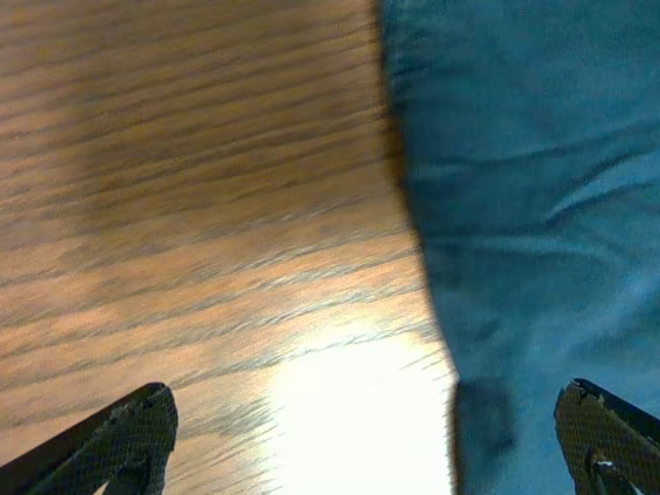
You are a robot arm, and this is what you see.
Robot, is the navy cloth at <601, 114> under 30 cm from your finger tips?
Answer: Yes
